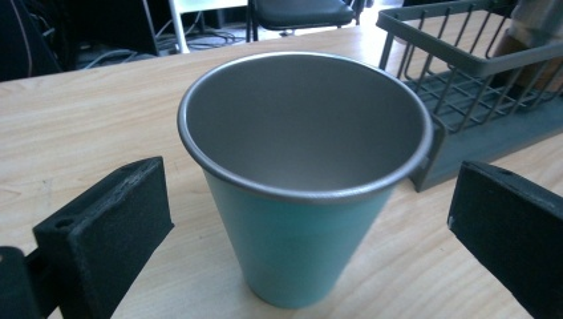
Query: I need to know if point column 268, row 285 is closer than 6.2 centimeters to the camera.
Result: no
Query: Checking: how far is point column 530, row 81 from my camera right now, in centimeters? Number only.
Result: 19.6
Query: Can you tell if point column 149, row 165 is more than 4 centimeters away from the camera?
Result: yes
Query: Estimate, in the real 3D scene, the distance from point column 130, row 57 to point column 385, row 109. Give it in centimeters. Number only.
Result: 194.4
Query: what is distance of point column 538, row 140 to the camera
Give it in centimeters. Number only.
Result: 26.1
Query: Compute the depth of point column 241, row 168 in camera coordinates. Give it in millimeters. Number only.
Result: 151
